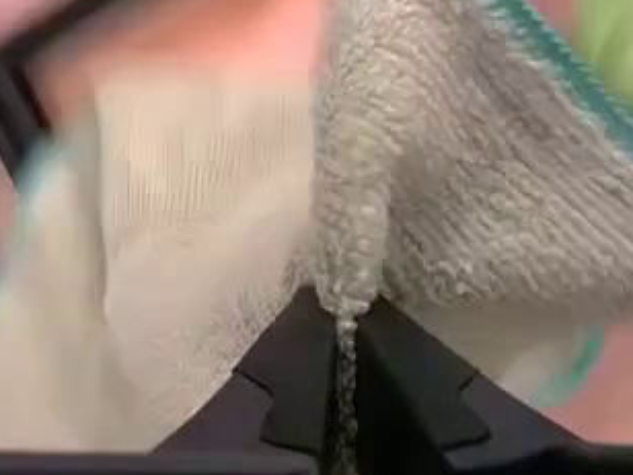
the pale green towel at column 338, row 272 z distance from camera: 9.8 cm
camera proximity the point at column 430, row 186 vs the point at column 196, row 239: The point at column 430, row 186
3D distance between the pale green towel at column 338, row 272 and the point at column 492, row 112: 3.8 cm
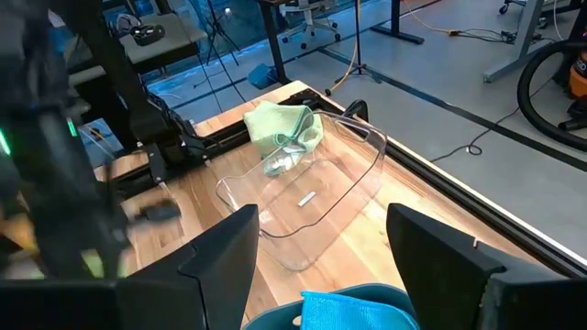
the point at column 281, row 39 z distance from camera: 351.4 cm
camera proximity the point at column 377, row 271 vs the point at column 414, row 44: The point at column 377, row 271
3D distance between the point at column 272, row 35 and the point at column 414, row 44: 144.4 cm
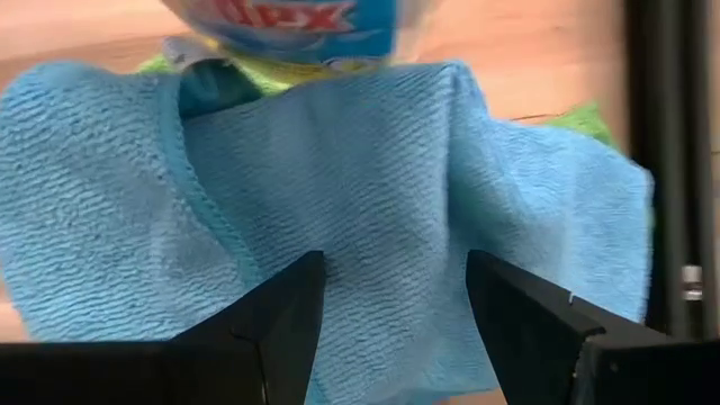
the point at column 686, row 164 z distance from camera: 15.2 cm
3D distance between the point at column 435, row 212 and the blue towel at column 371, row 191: 1.8 cm
